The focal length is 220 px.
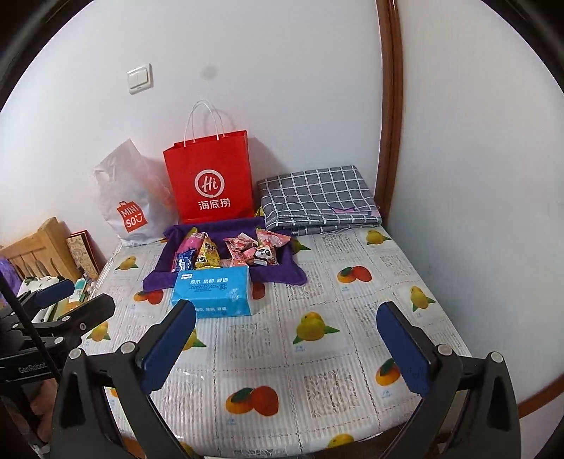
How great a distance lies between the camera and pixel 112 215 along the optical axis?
0.52 meters

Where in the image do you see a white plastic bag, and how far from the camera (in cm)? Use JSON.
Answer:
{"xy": [132, 204], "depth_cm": 50.5}

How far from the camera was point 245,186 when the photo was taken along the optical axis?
0.57m

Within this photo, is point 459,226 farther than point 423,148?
No

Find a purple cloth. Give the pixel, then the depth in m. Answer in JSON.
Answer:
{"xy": [154, 280], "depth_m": 0.443}

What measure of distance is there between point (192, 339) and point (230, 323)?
8.3 centimetres

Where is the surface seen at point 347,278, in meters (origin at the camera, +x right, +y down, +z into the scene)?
(0.136, 0.084, 0.468)

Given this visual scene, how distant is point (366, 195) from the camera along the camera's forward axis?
25.99 inches

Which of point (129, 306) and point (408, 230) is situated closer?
point (129, 306)

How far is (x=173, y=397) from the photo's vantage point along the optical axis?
255 mm

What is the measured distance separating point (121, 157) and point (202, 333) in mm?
476

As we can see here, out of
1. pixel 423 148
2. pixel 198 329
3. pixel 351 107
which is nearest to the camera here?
pixel 198 329

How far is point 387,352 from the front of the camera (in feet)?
1.03

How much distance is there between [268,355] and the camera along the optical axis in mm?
332

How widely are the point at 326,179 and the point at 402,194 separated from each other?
275 millimetres

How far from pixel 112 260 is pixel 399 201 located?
99.7 centimetres

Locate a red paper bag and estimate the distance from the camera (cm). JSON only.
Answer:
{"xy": [209, 180], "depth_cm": 54.4}

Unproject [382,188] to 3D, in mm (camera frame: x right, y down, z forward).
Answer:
(357, -191, 734)

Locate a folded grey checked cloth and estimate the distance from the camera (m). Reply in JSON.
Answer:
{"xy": [317, 199], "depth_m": 0.647}

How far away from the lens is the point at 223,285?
38.8 cm

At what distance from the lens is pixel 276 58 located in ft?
1.53

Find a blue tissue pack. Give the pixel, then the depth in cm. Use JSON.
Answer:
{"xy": [213, 291], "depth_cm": 37.8}
